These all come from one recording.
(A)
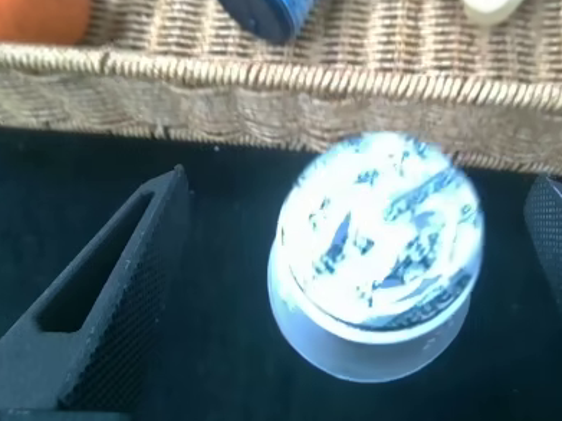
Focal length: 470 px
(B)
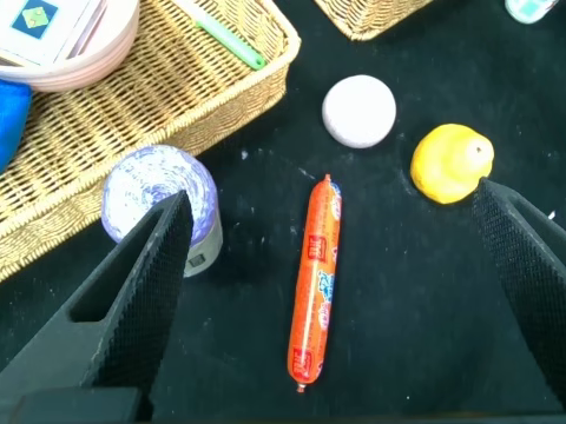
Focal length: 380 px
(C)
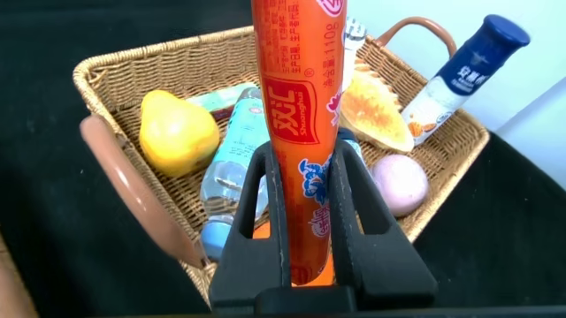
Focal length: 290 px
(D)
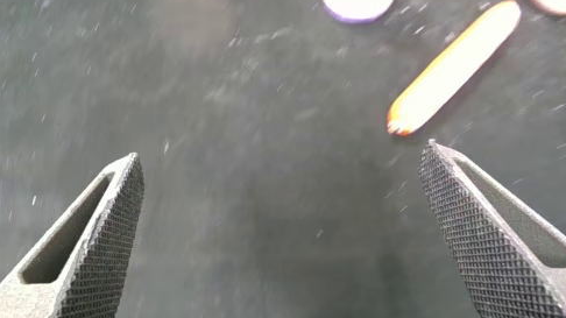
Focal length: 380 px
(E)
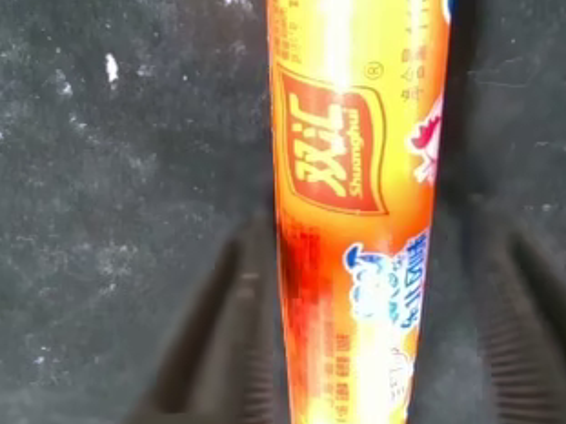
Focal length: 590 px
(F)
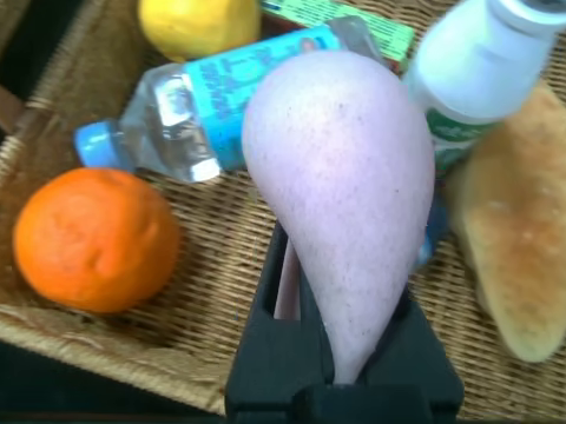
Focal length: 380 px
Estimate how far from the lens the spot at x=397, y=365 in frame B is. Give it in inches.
12.6 inches

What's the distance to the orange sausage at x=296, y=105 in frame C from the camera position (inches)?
3.6 inches

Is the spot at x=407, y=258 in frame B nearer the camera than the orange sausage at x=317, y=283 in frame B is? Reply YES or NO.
NO

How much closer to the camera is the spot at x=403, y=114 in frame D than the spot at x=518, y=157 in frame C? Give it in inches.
7.3 inches

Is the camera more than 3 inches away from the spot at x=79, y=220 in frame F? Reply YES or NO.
YES

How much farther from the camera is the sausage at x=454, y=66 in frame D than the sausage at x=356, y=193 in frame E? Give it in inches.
8.4 inches

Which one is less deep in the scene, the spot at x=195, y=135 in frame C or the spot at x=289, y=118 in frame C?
The spot at x=289, y=118 in frame C

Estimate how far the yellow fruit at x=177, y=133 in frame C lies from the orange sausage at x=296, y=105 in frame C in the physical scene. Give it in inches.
6.4 inches

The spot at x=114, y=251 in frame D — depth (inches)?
3.9 inches

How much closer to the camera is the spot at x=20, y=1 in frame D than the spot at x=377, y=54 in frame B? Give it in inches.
2.9 inches

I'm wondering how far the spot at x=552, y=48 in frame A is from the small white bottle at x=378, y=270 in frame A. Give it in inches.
8.5 inches

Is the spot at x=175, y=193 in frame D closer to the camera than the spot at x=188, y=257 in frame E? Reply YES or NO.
NO

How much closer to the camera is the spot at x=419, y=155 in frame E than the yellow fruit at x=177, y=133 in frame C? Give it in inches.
5.3 inches

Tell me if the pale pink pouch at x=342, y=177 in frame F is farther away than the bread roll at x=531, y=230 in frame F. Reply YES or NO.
NO

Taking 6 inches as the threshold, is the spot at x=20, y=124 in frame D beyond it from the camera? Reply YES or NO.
YES

